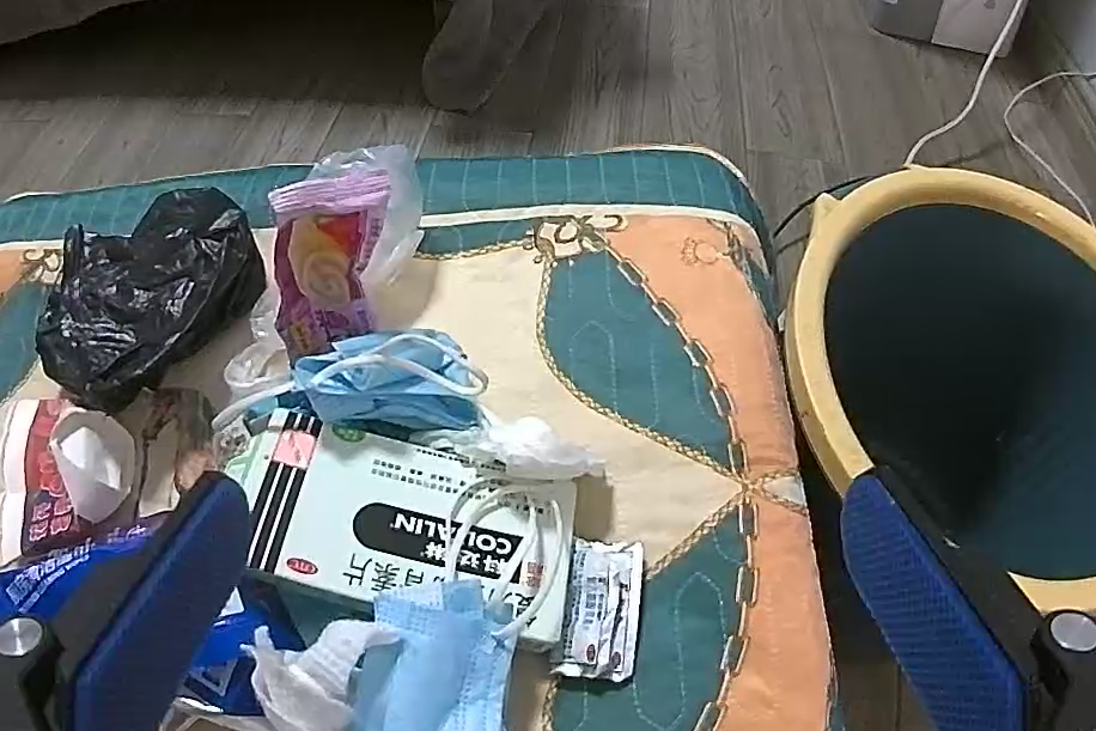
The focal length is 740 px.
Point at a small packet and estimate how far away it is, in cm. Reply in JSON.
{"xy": [604, 573], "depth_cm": 26.8}
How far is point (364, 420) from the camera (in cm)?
28.6
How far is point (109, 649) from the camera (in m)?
0.063
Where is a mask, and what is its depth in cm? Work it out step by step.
Pixel: (412, 379)
Endpoints: (390, 333), (390, 424)
Size in the image = 424 - 333 = 91 px
True size: about 3.7 cm
Distance = focal length * true size / size in the image = 740 * 3.7 / 91 = 30.1 cm
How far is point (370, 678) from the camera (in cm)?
21.1
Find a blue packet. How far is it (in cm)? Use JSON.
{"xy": [32, 590], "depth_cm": 23.5}
